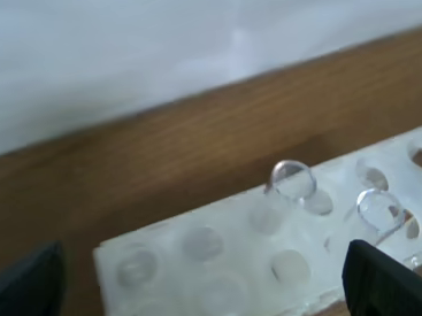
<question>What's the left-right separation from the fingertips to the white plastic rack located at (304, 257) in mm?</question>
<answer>41 right</answer>
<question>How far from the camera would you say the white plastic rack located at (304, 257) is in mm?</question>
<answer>161</answer>
